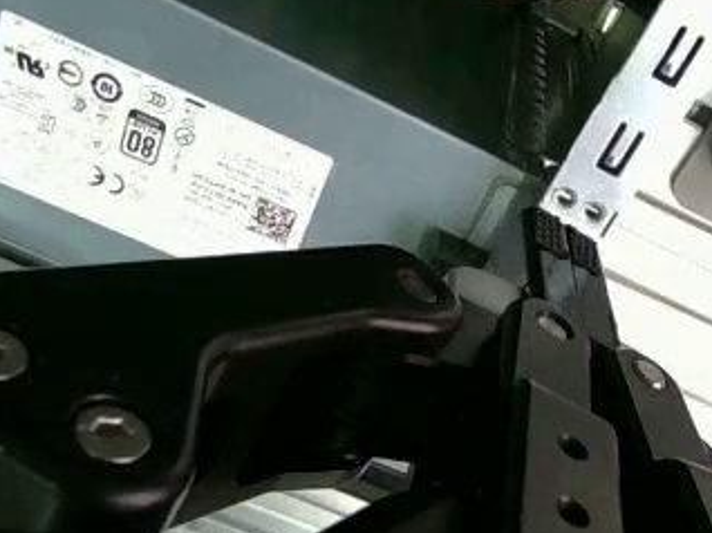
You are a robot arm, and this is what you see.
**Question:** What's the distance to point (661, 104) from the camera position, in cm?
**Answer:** 17.5 centimeters from the camera.

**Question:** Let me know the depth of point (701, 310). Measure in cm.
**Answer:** 38.7 centimeters.

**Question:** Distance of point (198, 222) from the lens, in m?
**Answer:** Maybe 0.226 meters.

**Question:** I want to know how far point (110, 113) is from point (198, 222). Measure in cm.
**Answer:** Best guess: 3.1 centimeters.

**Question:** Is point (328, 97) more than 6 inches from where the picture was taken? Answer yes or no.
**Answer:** yes

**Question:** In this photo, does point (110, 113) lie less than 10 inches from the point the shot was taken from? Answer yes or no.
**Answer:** yes

